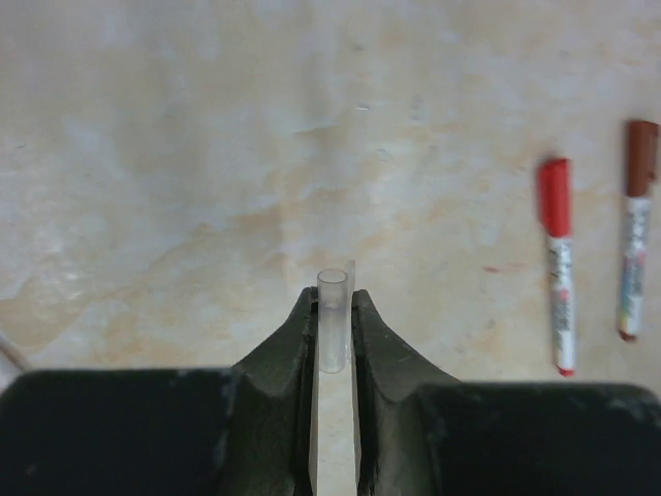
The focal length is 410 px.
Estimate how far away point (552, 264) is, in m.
0.226
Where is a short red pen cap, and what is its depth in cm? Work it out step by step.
Location: (554, 173)
Edge pixels: (553, 159), (555, 237)
Span in the image = √((555 - 553)² + (237 - 159)²) = 78 px
Physical span ≈ 4.2 cm
Distance = focal length × physical span / span in the image = 410 × 4.2 / 78 = 22.1 cm
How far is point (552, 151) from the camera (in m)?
0.206
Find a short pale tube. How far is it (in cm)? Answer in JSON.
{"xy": [332, 279], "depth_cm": 14.7}
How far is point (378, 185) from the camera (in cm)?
18.9
